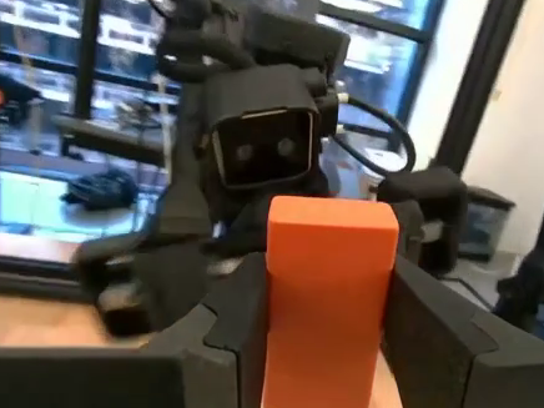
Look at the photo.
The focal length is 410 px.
<question>Would the red-pink block at (x=328, y=301) be more than 0.04 metres from the camera in this shot? Yes or no?</question>
<answer>yes</answer>
<question>Find the distance between the surface at (x=305, y=326) and the camera. Answer in metres. Tell me briefly.</question>
<answer>The depth is 0.10 metres.</answer>
<question>Along the viewing direction, how far away is the surface at (x=10, y=180) in metres? Tell me briefly.</question>
<answer>The depth is 2.86 metres.</answer>
<question>Tell me how far into the scene the surface at (x=29, y=211) sits, measured from the camera. Answer in metres. Tell me briefly.</question>
<answer>That's 2.53 metres.</answer>
<question>Could you estimate how far the surface at (x=457, y=233) is from the camera in metres? Tell me briefly.</question>
<answer>Approximately 0.21 metres.</answer>
<question>Which object lies further away from the lens, the surface at (x=489, y=336) or the surface at (x=432, y=51)? Tell me briefly.</question>
<answer>The surface at (x=432, y=51) is further.</answer>
<question>Please report the distance between the lens and the surface at (x=500, y=180). Answer in metres. Tell me briefly.</question>
<answer>3.01 metres from the camera.</answer>
